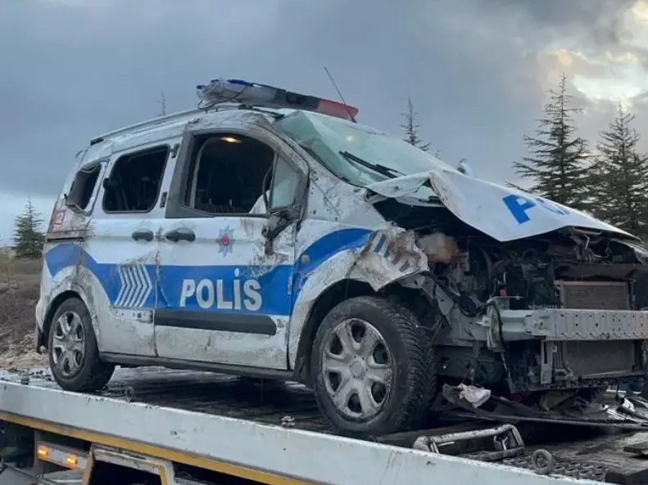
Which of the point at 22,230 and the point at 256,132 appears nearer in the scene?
the point at 256,132

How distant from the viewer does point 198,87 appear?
5755 mm

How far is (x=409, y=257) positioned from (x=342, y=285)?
1.41 feet

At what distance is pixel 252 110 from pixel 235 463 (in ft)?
7.20

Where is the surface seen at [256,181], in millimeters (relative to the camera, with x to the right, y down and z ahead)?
(-418, -382, 5319)

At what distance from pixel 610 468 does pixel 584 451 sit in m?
0.68

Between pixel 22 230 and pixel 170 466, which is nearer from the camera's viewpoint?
pixel 170 466

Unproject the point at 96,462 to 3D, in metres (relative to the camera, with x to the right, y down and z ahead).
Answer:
(-1.36, 1.32, 5.10)

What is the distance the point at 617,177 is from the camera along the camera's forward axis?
18897 mm

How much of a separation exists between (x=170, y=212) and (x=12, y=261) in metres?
25.7

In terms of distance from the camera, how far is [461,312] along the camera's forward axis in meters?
4.08

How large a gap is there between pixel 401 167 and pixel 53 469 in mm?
3185

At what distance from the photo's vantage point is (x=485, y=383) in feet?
13.6

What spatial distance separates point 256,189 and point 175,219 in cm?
53

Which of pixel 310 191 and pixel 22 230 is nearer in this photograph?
pixel 310 191

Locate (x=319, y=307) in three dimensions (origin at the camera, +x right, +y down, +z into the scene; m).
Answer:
(-0.03, 0.33, 4.40)

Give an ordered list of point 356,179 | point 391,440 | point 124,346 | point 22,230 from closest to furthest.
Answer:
point 391,440 → point 356,179 → point 124,346 → point 22,230

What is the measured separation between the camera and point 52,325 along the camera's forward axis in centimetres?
627

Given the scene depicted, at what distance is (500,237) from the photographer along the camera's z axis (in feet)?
12.6

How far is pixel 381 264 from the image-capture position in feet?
13.3

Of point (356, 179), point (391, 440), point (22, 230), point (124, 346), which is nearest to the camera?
point (391, 440)

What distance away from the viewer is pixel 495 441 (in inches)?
142

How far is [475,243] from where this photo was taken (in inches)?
165
